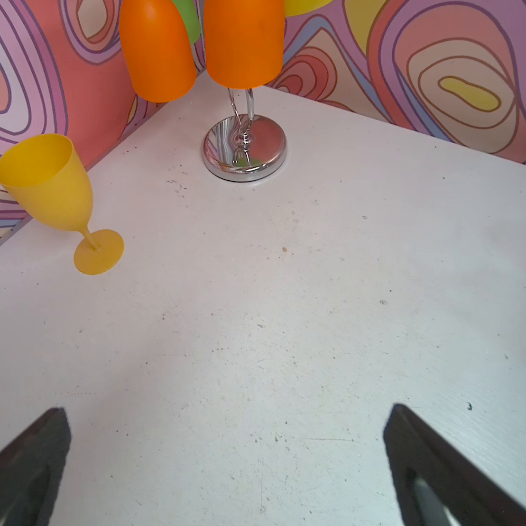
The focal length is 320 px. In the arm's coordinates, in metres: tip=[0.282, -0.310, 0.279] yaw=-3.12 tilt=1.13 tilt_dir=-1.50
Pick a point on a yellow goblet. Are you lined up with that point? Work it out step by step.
Yellow goblet: at (59, 191)
Where the gripper would land, going straight down: (248, 485)
Error right in the picture ≈ -0.181 m
Error up in the picture ≈ 0.234 m
Picture right, in the arm's axes = (cos(yaw), sin(yaw)) = (cos(-3.12), sin(-3.12)) = (-1.000, -0.022)
Picture up, in the arm's axes = (-sin(yaw), cos(yaw)) = (0.022, -1.000)
Move = error right × picture right + error up × picture up = -0.181 × (-1.000, -0.022) + 0.234 × (0.022, -1.000) = (0.186, -0.230) m
New position = tip + move = (0.282, -0.310) + (0.186, -0.230) = (0.468, -0.540) m
Length of the move = √(0.186² + (-0.230)²) = 0.296 m
Lined up (within 0.02 m)? 0.296 ≥ 0.02, so no
